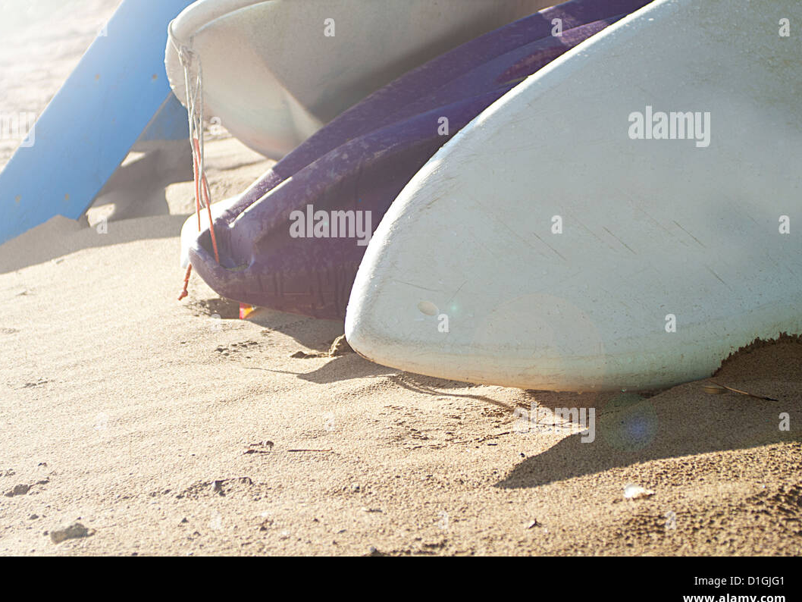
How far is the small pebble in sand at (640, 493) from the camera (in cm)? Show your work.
Endpoints: (623, 492), (654, 492)
True span ~ 5.0 cm
Span in pixels = 654 - 623 = 31 px
Focal length ~ 860 px
Depth = focal length * true span / span in pixels = 860 * 5.0 / 31 = 138.7 cm
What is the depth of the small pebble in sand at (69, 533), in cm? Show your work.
Endpoints: (51, 540), (93, 530)
True span ~ 7.6 cm
Span in pixels = sqrt((93 - 51)**2 + (540 - 530)**2) = 43 px
Depth = focal length * true span / span in pixels = 860 * 7.6 / 43 = 152.0 cm
